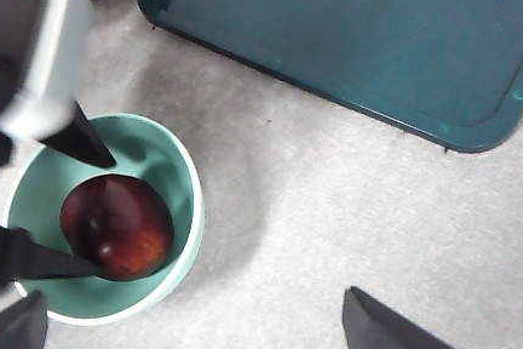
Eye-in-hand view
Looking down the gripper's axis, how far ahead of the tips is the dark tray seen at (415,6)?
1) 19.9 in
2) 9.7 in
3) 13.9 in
2) 9.7 in
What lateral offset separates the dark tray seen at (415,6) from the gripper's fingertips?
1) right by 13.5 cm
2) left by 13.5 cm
1) right by 13.5 cm
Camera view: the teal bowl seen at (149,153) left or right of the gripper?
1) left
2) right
1) left
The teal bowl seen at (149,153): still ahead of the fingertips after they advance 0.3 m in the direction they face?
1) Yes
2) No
2) No
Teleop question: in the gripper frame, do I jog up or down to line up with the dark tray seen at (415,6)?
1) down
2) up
2) up
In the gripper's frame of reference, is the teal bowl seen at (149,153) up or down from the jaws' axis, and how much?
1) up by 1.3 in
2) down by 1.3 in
2) down by 1.3 in
